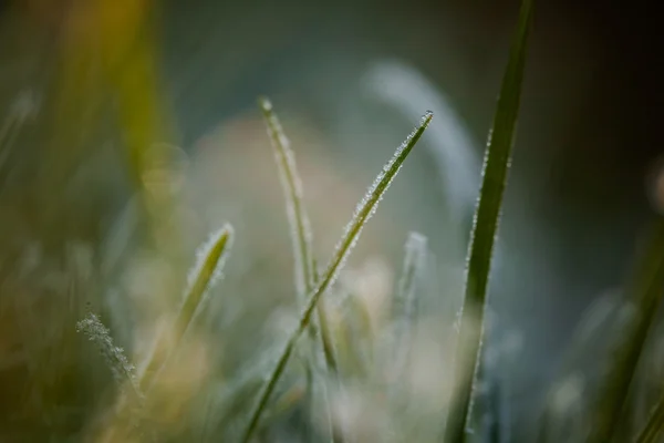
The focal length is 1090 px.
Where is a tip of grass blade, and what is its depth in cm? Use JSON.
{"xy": [195, 291], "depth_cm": 14.2}
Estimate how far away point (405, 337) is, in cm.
17.3
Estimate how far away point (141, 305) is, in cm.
20.0
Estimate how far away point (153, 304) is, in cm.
19.8
